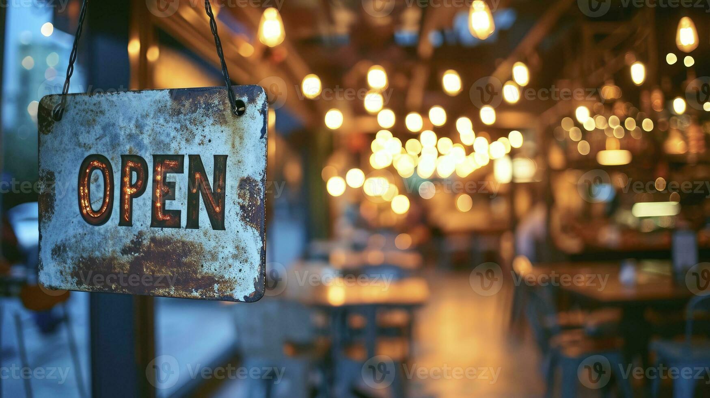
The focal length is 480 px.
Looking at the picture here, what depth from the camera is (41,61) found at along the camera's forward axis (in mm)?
2637

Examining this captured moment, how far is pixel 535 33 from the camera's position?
5.17 meters

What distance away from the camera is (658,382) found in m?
3.26

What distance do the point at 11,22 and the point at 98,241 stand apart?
2.10m

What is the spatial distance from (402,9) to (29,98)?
3.10m

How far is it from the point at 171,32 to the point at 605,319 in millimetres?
4048

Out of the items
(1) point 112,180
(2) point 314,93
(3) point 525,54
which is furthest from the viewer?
(3) point 525,54

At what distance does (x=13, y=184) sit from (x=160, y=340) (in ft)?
11.1

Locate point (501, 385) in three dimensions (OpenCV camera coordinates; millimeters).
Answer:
(1305, 1656, 4234)

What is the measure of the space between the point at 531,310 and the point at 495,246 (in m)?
7.70

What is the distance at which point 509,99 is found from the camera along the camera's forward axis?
4.84m

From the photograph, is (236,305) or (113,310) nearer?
(113,310)

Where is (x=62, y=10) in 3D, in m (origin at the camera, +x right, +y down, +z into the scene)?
(-1.52, -0.98, 2.48)

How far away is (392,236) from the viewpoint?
348 inches

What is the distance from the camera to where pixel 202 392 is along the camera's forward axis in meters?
4.02

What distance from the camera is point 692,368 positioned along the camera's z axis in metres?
3.01

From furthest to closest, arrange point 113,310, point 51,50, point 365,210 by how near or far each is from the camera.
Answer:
1. point 365,210
2. point 51,50
3. point 113,310

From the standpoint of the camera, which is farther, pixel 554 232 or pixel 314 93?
pixel 554 232

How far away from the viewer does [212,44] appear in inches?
135

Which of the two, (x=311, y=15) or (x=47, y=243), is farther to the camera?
(x=311, y=15)

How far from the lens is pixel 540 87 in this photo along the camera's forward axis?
8.12 meters

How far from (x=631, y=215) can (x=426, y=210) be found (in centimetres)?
564

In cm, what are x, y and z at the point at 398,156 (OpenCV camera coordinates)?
(92, -90, 1015)
